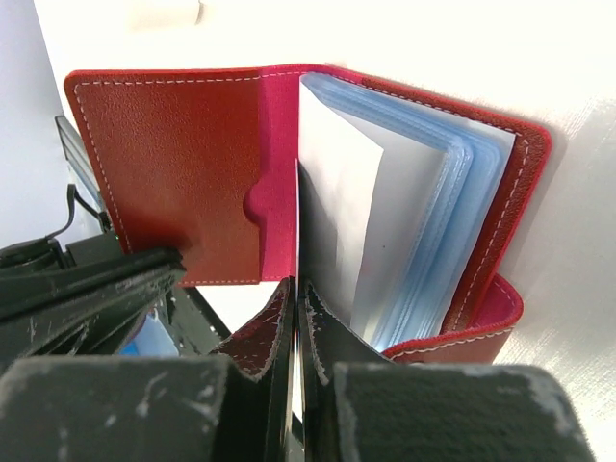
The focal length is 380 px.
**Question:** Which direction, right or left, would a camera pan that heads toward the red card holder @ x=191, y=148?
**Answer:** left

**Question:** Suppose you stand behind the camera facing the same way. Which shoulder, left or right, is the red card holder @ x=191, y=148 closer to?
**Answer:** left

